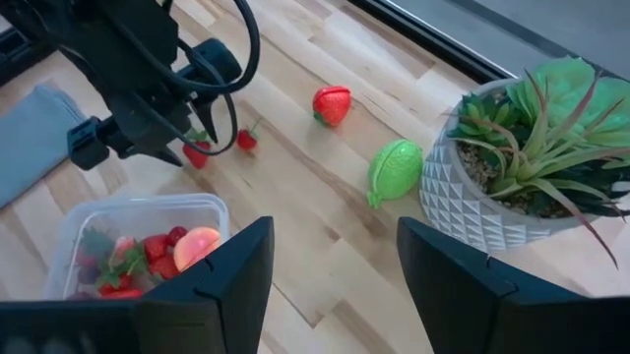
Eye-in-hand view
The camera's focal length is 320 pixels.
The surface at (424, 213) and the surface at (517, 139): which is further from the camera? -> surface at (424, 213)
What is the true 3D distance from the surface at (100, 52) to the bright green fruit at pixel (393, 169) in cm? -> 27.2
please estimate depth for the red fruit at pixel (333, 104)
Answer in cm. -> 38.3
